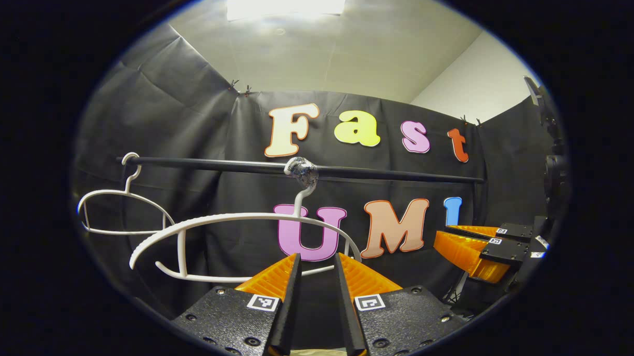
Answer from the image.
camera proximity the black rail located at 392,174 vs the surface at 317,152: The black rail located at 392,174
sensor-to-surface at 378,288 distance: 7cm
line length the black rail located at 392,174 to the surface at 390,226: 47cm
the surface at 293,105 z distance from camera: 92cm
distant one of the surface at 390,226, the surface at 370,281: The surface at 390,226
